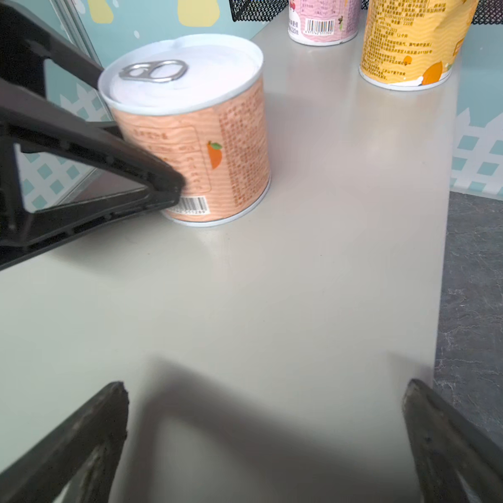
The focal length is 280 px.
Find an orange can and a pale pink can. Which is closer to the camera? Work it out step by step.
Orange can: pixel (181, 89), depth: about 11.6 cm
Pale pink can: pixel (324, 22), depth: about 27.1 cm
Comparison: 11.6 < 27.1
Answer: orange can
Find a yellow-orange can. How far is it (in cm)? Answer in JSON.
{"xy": [416, 32], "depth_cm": 19.7}
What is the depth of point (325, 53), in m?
0.277
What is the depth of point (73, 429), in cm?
7.1
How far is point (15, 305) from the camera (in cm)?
13.4
